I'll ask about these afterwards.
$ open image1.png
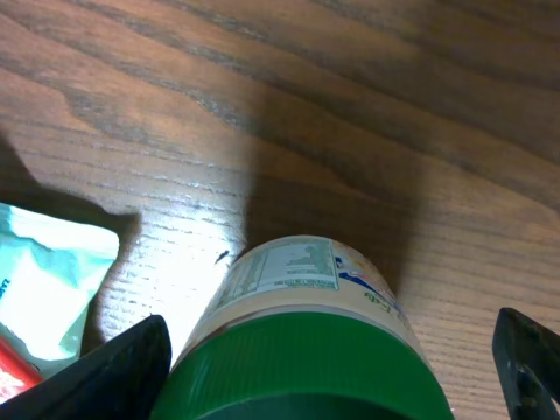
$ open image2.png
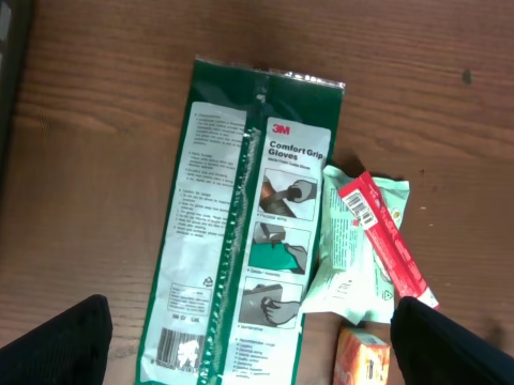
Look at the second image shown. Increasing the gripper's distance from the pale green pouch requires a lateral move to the left.
